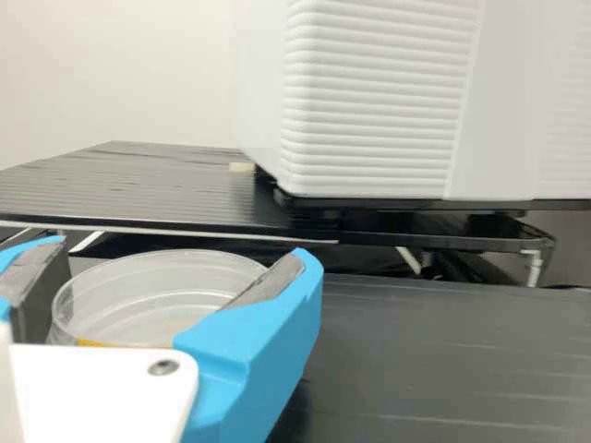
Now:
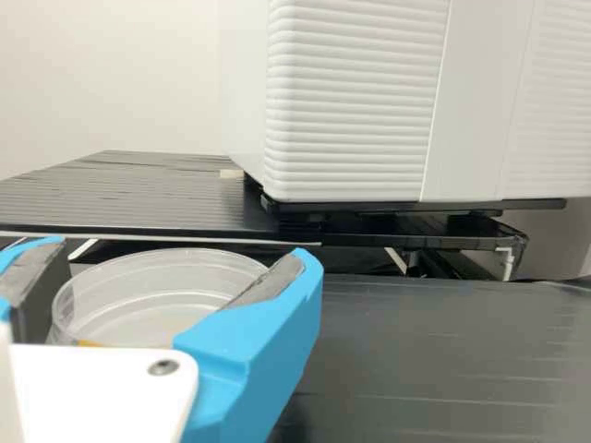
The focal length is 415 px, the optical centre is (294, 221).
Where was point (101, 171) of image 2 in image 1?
[108, 161]
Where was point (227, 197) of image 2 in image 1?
[237, 191]
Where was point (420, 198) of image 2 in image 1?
[444, 196]
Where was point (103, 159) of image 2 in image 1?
[111, 149]
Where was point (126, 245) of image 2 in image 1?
[133, 238]
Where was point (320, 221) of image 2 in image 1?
[336, 218]
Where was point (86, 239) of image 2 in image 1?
[91, 231]
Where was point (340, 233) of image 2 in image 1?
[356, 231]
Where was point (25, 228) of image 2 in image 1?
[28, 218]
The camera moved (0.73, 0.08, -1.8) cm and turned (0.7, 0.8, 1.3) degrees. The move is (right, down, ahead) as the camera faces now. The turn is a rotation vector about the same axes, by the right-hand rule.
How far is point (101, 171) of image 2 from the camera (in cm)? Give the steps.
In image 1: (108, 161)
Lens distortion: small
With the camera's turn undone = (108, 161) rotated by (-0.7, -0.8, -1.3) degrees = (100, 170)
Shift in x = 100 − 101 = -1 px, too small to triangulate
Estimated depth ≈ 69.3 cm
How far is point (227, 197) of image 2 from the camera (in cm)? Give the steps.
In image 1: (237, 191)
Lens distortion: small
With the camera's turn undone = (237, 191) rotated by (-0.7, -0.8, -1.3) degrees = (231, 197)
Shift in x = 231 − 227 = 4 px, too small to triangulate
Estimated depth ≈ 54.0 cm
